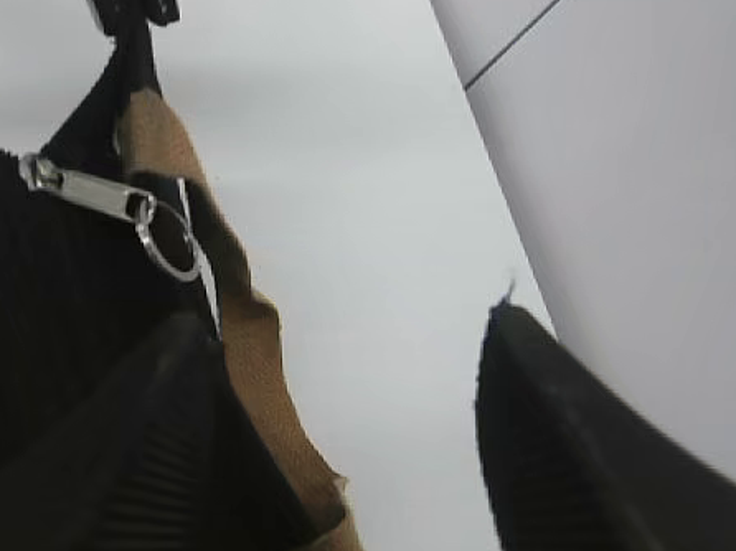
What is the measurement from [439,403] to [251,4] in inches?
10.14

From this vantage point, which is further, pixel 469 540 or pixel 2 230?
pixel 469 540

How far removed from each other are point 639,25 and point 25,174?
348 mm

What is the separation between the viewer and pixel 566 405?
9.2cm

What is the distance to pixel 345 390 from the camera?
409 millimetres

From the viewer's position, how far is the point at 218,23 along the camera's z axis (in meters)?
0.460

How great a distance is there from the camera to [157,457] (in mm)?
91

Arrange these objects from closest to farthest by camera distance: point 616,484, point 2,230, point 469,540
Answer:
point 616,484
point 2,230
point 469,540

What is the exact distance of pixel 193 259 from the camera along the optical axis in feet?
0.670

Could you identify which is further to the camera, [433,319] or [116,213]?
[433,319]

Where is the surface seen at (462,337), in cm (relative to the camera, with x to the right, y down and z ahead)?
(5.2, 3.4, 45.2)

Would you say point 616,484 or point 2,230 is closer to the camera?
point 616,484

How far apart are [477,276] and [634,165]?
0.107 m

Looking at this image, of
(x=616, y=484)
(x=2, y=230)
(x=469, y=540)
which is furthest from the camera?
(x=469, y=540)

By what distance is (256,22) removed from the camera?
0.472 meters

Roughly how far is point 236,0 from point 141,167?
0.996ft

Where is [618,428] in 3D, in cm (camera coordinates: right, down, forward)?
(2.6, 1.6, 8.8)

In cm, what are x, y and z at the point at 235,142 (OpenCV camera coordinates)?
(-7.2, -7.2, 43.5)

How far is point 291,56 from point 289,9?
0.118 ft

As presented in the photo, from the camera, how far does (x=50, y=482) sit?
0.252ft

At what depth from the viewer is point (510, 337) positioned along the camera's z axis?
108 millimetres

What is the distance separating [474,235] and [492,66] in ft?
0.402

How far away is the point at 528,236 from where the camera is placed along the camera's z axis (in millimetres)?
523
